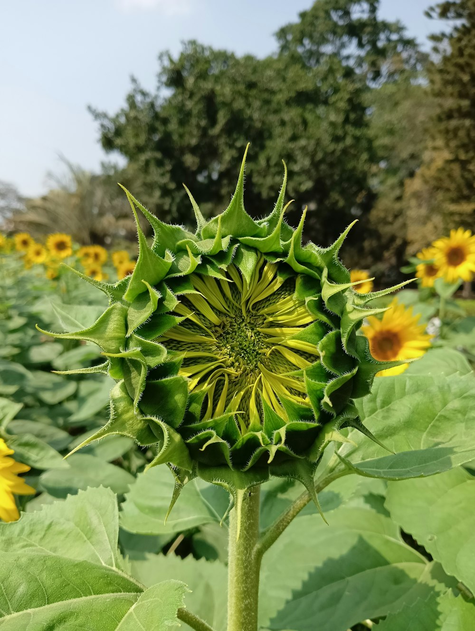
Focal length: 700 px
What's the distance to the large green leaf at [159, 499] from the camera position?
Somewhere near 36.7 centimeters.
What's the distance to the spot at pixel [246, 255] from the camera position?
Somewhere near 29.0 centimeters.
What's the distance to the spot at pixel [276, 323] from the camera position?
Somewhere near 29.4 centimeters.
